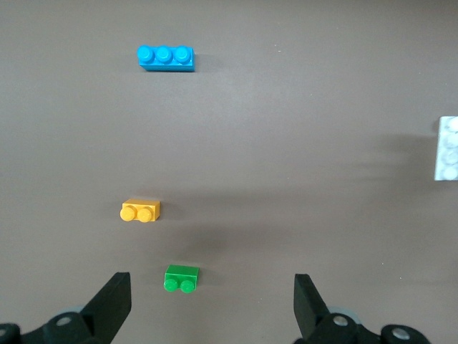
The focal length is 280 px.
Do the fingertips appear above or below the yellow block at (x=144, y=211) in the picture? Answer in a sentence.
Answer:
In the picture, the fingertips are below the yellow block at (x=144, y=211).
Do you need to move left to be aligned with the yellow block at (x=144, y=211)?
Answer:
Yes.
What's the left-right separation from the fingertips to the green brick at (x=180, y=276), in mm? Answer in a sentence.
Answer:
The lateral move that lines the hand up with the green brick at (x=180, y=276) is 90 mm to the left.
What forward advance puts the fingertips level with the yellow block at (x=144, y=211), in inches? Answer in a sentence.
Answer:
The forward distance from the fingertips along the gripper's pointing direction to the yellow block at (x=144, y=211) is 13.5 in.
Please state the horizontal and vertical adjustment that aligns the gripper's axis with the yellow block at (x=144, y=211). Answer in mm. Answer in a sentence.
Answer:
Aligning the claw with the yellow block at (x=144, y=211) in the gripper's frame takes 150 mm to the left and 34 mm down.
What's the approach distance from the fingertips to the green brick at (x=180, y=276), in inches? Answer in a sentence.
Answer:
In the gripper's forward direction, the gap from the tips to the green brick at (x=180, y=276) measures 14.4 in.
